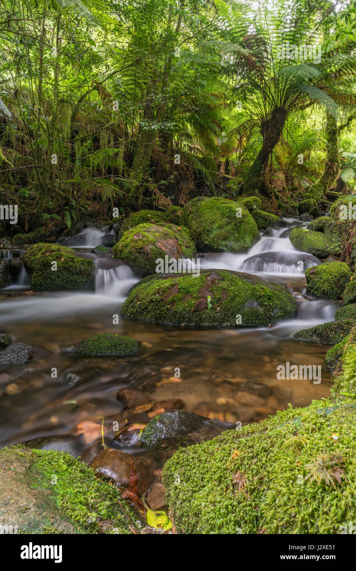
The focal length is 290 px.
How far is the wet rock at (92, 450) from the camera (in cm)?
198.6
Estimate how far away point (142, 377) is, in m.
2.975
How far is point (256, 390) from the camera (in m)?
2.752
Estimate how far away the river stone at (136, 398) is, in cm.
260.2
